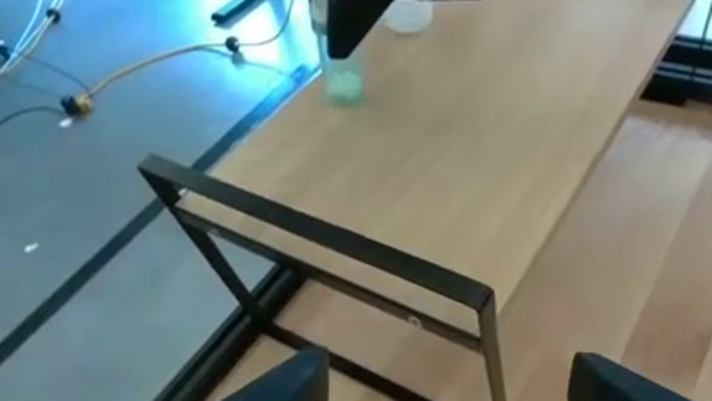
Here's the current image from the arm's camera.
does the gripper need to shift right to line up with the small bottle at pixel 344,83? No.
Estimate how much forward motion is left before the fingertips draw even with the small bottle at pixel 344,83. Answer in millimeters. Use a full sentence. For the fingertips to be even with the small bottle at pixel 344,83, the arm must advance 294 mm.
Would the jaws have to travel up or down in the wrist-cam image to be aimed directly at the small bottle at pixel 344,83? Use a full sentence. To point right at the small bottle at pixel 344,83, the image-frame shift for the gripper is up.
